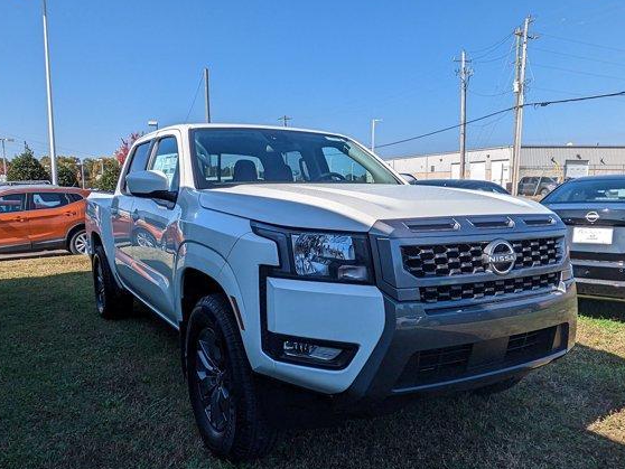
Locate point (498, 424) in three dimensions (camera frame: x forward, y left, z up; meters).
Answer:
(3.07, -1.12, -1.14)

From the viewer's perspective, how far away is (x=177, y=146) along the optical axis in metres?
3.56

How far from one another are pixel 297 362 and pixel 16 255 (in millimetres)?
11551

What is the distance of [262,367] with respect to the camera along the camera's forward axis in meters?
2.18

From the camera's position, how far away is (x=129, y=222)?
4.21 m

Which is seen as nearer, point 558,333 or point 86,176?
point 558,333

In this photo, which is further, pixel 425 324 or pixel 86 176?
pixel 86 176

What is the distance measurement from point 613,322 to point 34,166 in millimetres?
32982

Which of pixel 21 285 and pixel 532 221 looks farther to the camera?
pixel 21 285

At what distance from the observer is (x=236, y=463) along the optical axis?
256cm

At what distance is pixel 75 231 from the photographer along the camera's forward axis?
1085 cm

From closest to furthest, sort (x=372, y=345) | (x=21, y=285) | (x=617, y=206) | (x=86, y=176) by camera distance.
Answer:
(x=372, y=345) → (x=617, y=206) → (x=21, y=285) → (x=86, y=176)

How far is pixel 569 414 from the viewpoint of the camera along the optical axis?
3164 millimetres

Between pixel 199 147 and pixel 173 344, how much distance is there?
2.01 m

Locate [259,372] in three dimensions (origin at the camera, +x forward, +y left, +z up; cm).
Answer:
(221, 23, -59)

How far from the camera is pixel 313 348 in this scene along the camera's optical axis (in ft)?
6.95

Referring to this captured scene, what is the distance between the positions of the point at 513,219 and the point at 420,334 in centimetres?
83

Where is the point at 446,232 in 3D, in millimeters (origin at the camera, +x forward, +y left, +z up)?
(2204, -572, 9)

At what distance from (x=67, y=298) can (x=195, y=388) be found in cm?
438

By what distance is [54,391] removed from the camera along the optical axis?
3.56 m

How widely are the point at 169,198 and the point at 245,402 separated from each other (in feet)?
4.87

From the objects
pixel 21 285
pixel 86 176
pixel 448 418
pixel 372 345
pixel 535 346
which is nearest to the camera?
pixel 372 345

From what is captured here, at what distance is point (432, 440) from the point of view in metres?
2.88
